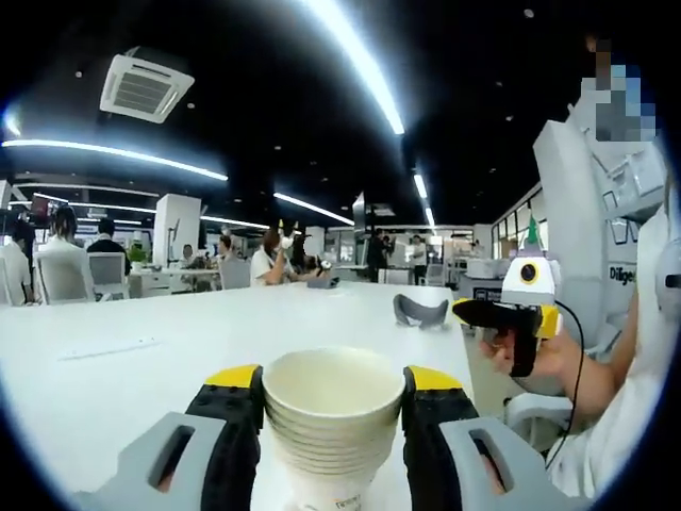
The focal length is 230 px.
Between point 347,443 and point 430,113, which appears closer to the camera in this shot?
point 347,443

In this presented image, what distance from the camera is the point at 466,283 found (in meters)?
2.701

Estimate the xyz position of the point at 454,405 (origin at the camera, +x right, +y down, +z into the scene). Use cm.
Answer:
(4.6, 5.5, 6.8)

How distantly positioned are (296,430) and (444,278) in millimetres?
5446

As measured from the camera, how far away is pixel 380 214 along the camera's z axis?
17.746 ft

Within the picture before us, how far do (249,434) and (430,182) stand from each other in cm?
479.3

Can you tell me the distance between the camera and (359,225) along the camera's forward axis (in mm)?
2050

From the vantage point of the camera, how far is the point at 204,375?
0.283 metres

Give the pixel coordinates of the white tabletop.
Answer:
[128, 373]

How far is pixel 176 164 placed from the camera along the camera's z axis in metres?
2.852

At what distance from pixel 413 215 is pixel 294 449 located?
5871 mm

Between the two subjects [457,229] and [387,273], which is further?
[457,229]

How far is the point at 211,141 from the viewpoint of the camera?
8.875 feet

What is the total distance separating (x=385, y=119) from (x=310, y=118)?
0.972 metres

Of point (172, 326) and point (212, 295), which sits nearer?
point (172, 326)

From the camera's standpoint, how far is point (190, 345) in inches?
15.00

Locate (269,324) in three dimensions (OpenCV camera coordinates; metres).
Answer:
(-0.197, 0.165, 0.606)

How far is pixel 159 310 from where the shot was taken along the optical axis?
1.927 feet
